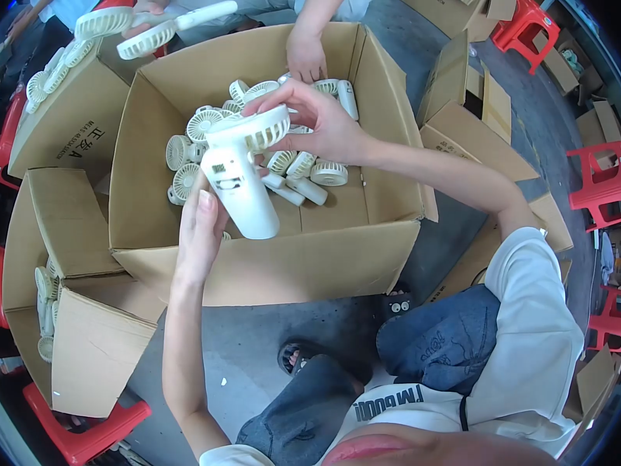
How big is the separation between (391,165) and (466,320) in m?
0.196

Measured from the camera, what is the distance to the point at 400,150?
255mm

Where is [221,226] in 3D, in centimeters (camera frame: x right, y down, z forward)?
(-10.5, -0.8, 26.8)

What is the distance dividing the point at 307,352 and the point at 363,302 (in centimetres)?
19.9

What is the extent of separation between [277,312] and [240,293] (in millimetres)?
200

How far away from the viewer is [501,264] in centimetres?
19.2

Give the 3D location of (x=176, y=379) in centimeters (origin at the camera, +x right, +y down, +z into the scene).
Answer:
(-17.6, 19.6, 23.6)

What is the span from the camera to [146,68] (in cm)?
35.9

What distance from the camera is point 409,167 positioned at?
25.8 cm

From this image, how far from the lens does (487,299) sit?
0.202 m

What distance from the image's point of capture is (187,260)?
215mm

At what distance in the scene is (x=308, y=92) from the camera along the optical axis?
21.0 cm

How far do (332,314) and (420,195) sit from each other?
41.3 centimetres

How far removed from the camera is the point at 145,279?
379 millimetres

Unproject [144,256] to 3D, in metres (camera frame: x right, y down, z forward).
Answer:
(-0.275, 0.038, 0.326)

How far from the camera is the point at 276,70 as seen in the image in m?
0.512
